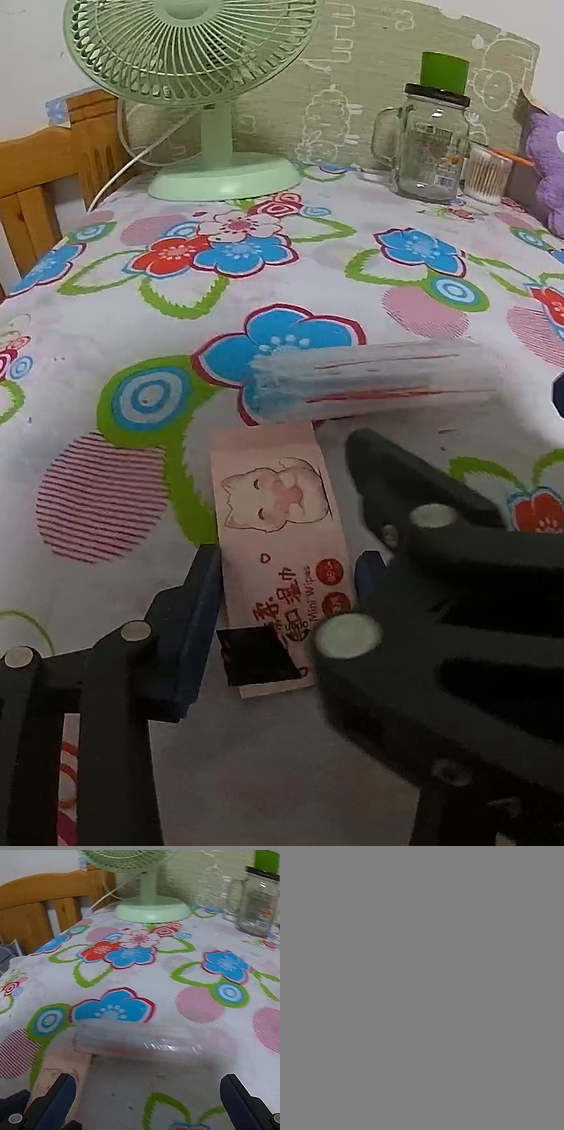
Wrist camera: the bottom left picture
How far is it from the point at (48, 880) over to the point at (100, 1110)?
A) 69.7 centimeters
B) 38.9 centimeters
A
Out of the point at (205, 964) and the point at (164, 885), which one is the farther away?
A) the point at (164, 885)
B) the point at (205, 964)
A
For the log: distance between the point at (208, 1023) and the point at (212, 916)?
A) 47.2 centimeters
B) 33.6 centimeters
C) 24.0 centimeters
B
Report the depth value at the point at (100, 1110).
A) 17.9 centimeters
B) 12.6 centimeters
B
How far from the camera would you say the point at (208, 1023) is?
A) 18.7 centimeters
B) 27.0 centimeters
A
